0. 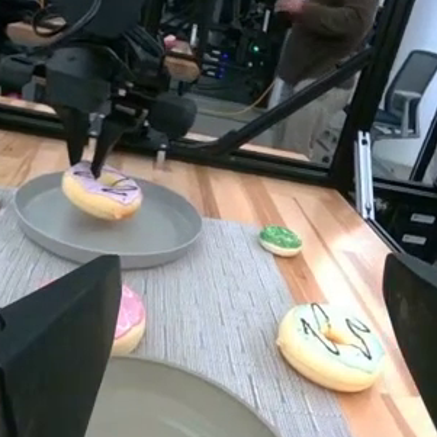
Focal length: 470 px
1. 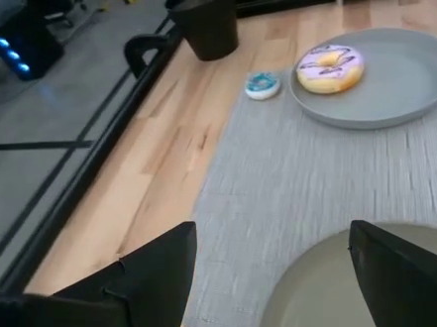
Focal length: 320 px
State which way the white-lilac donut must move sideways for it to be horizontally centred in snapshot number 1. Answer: left
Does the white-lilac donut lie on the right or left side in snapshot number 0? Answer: left
